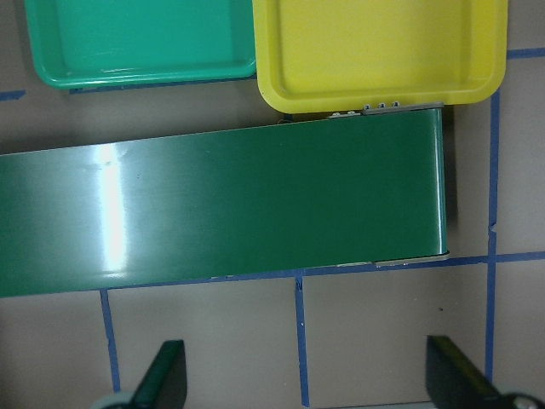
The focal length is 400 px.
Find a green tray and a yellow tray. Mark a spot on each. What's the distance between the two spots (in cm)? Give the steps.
Green tray: at (88, 43), depth ≈ 44.6 cm
Yellow tray: at (339, 54), depth ≈ 44.7 cm
Difference across the image ≈ 28.4 cm
Depth difference = 44.7 − 44.6 = 0.1 cm
Total distance = √(difference across the image² + depth difference²) = √(28.4² + 0.1²) = 28.4 cm
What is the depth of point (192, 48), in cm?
44.7
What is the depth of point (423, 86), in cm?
44.9
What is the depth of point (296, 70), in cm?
45.0
